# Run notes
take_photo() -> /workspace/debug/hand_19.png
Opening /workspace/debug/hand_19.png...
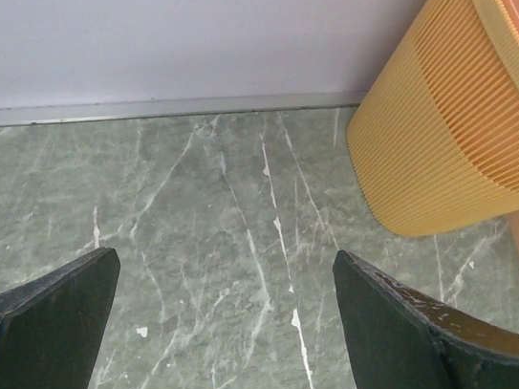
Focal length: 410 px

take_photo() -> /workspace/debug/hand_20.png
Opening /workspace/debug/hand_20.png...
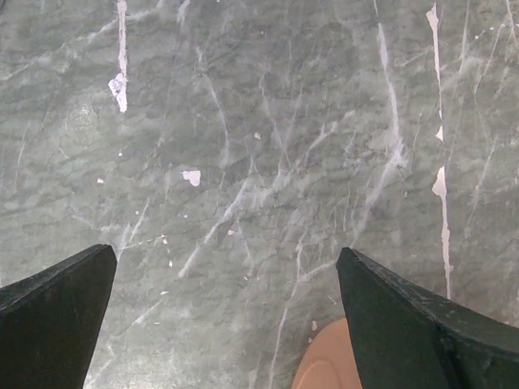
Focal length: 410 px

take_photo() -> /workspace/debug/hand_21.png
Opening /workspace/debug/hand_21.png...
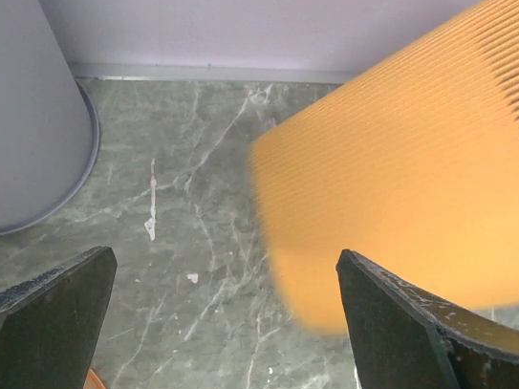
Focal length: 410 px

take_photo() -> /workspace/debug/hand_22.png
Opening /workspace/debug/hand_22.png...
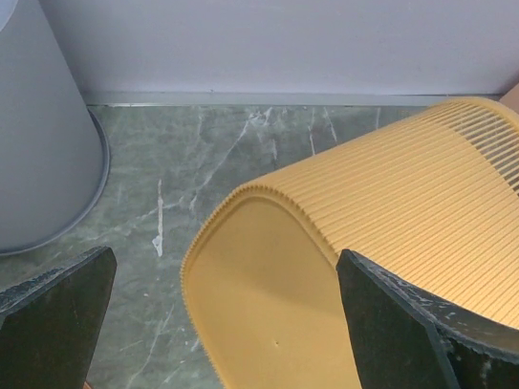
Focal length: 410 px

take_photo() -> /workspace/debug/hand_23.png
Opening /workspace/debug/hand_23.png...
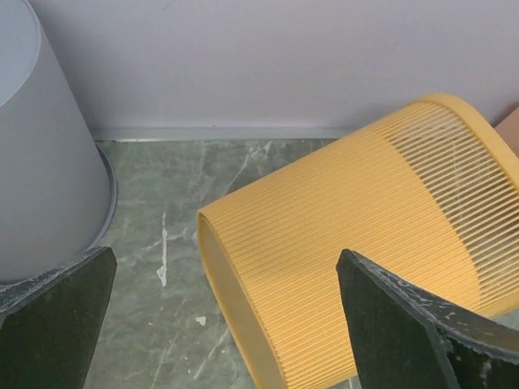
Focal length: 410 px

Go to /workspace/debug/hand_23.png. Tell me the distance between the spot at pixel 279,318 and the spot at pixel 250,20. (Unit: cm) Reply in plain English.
Taking depth into account, the spot at pixel 279,318 and the spot at pixel 250,20 are 33.8 cm apart.
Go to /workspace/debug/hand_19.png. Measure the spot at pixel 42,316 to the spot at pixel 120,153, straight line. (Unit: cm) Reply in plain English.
From the spot at pixel 42,316 to the spot at pixel 120,153 it is 46.0 cm.
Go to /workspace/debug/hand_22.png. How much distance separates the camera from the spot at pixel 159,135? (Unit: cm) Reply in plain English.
The spot at pixel 159,135 sits 57.5 cm from the camera.
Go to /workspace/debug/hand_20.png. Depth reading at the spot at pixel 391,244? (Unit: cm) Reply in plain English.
Looking through the camera, the spot at pixel 391,244 is about 30.0 cm away.
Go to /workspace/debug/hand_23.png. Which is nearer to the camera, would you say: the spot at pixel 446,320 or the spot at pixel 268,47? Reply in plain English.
Checking the spot at pixel 446,320 against the spot at pixel 268,47, the one with less depth is the spot at pixel 446,320.
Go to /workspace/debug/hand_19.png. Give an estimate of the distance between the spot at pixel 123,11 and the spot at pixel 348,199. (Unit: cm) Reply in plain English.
The straight-line distance between the spot at pixel 123,11 and the spot at pixel 348,199 is 35.4 cm.
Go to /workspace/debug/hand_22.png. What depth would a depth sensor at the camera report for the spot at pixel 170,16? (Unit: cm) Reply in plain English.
The distance from the camera to the spot at pixel 170,16 is 48.8 cm.
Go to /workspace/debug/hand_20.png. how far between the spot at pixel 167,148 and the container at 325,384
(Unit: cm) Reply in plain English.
The direct distance between the spot at pixel 167,148 and the container at 325,384 works out to 19.2 cm.
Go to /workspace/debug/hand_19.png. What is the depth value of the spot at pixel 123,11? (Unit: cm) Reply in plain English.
The estimated depth of the spot at pixel 123,11 from the camera is 41.1 cm.
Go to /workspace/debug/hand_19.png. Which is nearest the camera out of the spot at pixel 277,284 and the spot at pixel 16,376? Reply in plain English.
For the spot at pixel 277,284 versus the spot at pixel 16,376, closer to the camera is the spot at pixel 16,376.
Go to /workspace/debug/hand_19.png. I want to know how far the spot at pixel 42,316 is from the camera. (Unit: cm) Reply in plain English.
Along the camera's viewing axis, the spot at pixel 42,316 is 8.7 cm out.
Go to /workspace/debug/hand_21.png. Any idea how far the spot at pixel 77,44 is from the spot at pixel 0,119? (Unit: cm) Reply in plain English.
Taking depth into account, the spot at pixel 77,44 and the spot at pixel 0,119 are 23.1 cm apart.
